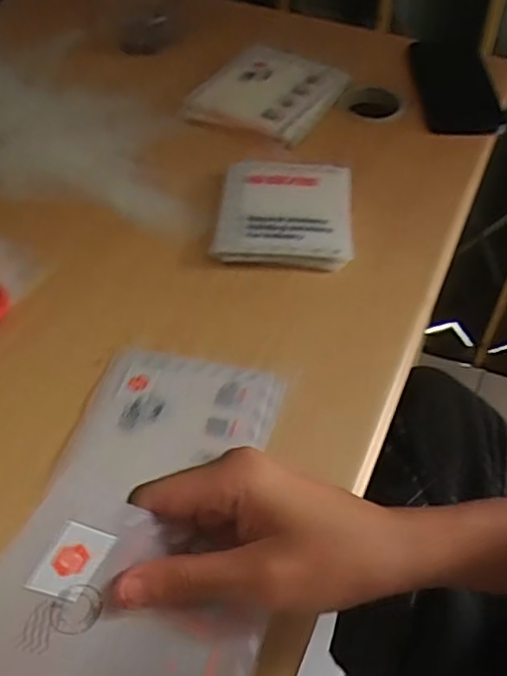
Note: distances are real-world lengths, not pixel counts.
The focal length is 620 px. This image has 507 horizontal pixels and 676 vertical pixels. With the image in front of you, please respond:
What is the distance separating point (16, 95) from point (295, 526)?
534 mm

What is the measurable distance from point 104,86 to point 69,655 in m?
0.617

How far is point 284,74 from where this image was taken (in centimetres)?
63.5

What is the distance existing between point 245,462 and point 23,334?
0.851 ft

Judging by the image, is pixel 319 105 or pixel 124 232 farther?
pixel 319 105

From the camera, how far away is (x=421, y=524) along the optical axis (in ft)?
0.848

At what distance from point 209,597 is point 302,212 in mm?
335

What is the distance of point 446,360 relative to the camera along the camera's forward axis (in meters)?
1.386

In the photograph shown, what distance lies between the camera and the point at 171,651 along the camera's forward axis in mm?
233

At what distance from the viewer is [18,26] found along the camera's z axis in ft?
2.301

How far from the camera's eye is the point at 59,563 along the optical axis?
223 millimetres

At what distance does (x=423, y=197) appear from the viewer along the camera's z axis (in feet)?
1.845

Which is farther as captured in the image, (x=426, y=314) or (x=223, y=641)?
(x=426, y=314)

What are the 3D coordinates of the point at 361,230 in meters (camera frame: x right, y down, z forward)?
(0.090, -0.086, 0.515)

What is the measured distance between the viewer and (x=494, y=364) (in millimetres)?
1374

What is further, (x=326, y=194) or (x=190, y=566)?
(x=326, y=194)

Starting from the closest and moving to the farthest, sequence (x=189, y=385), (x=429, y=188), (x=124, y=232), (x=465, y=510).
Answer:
(x=465, y=510)
(x=189, y=385)
(x=124, y=232)
(x=429, y=188)

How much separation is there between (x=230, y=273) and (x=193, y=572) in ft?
0.924

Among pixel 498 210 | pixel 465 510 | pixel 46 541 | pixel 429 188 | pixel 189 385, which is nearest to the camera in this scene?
pixel 46 541

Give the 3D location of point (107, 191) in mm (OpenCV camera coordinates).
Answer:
(-116, -115, 533)

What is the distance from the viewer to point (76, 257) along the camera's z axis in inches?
19.18

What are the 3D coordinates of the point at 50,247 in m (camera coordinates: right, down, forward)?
(-0.153, -0.066, 0.502)

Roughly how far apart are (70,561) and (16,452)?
0.185m
